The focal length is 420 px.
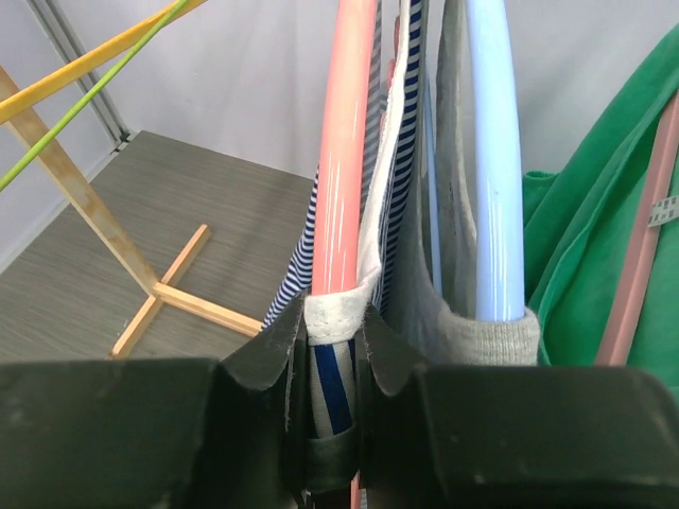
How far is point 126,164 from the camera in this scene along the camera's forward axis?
80.4 centimetres

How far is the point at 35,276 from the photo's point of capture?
0.666m

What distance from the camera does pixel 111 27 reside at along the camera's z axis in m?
0.665

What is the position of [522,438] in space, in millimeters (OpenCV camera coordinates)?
(13, 14, 30)

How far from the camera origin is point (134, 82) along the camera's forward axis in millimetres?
750

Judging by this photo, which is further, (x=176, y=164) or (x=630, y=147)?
(x=176, y=164)

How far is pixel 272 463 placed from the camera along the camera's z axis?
2.38 inches

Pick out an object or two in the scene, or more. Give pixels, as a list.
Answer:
- pink hanger (342,159)

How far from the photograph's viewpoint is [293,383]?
7.7cm

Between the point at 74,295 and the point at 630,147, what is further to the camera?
the point at 74,295

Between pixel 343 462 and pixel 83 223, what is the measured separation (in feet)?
2.551

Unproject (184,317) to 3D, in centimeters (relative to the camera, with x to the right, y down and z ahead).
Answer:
(-23.7, 9.6, 62.5)

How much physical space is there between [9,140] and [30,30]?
7.12 inches

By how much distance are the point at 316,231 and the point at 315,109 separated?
56.5cm

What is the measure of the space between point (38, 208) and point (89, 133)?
18.0cm

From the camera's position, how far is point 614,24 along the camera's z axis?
0.404m

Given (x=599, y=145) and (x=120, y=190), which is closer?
(x=599, y=145)

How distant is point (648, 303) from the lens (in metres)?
0.205
